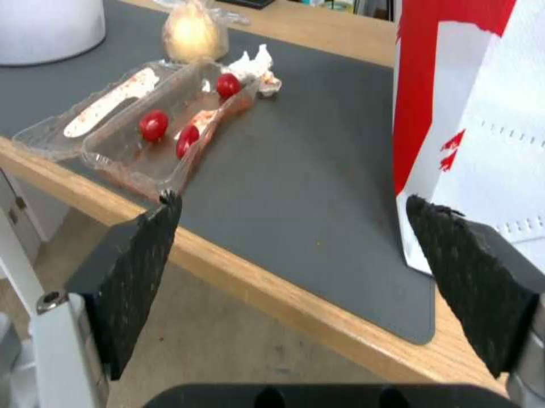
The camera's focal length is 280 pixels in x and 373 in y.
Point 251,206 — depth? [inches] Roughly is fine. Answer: Around 10 inches
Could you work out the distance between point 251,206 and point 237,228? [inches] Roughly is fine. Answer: Around 1 inch
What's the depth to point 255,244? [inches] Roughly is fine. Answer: Around 9 inches
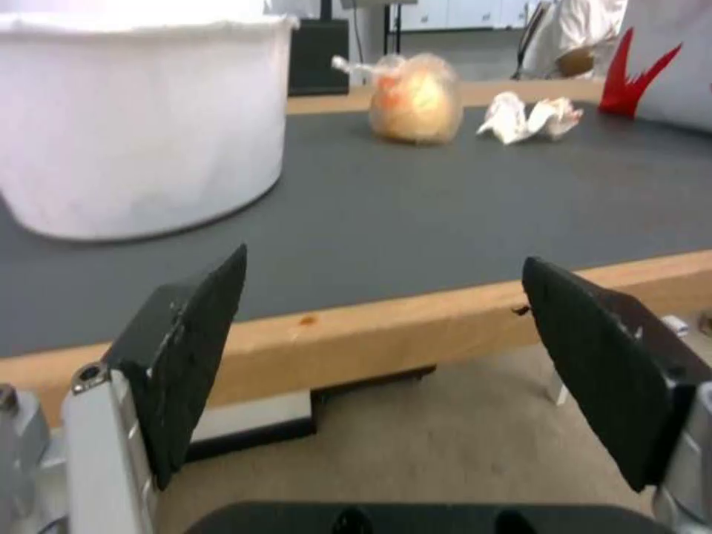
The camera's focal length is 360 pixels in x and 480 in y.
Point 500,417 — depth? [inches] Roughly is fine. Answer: Around 45 inches
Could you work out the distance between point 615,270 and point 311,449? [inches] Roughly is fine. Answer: Around 39 inches
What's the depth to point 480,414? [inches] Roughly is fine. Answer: Around 46 inches
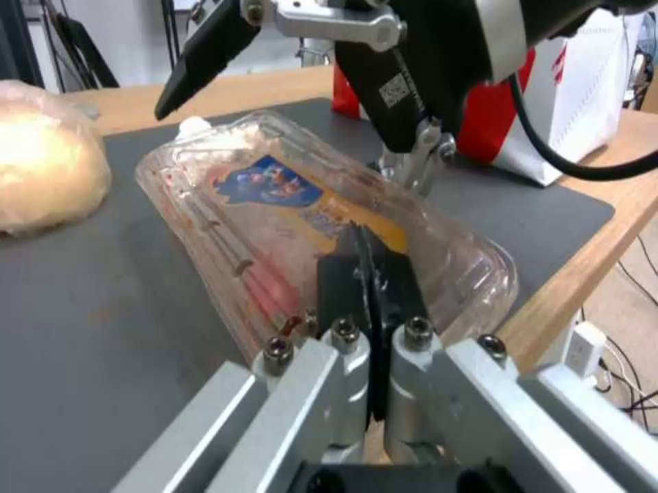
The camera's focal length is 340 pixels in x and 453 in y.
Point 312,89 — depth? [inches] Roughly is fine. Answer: Around 22 inches
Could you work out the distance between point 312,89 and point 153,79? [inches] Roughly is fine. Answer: Around 95 inches
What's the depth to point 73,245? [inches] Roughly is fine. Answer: Around 8 inches
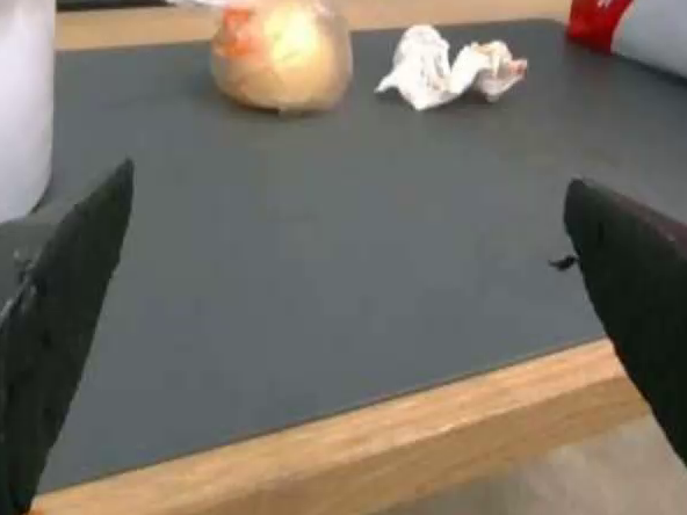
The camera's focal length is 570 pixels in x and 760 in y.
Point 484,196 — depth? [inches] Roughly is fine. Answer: Around 12 inches
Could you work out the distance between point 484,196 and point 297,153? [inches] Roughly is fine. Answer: Around 4 inches
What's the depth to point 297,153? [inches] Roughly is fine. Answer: Around 13 inches
